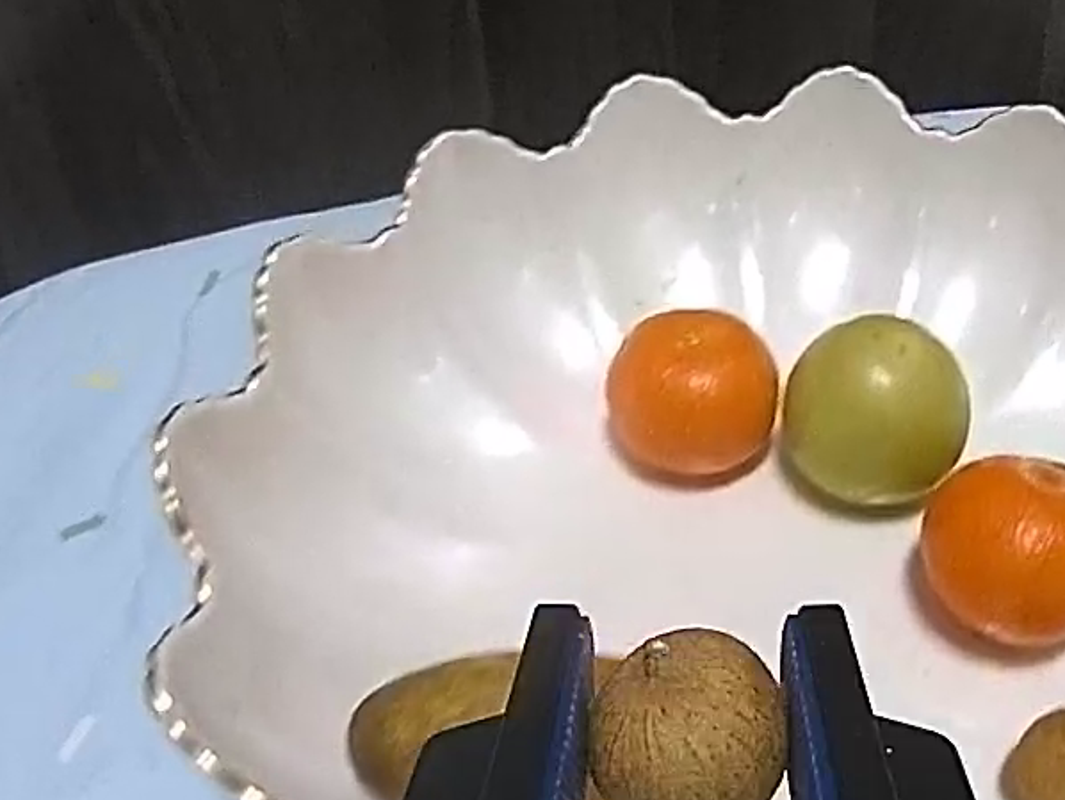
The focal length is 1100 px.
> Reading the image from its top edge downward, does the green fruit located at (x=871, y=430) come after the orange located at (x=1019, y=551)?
no
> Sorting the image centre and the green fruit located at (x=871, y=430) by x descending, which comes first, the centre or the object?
the object
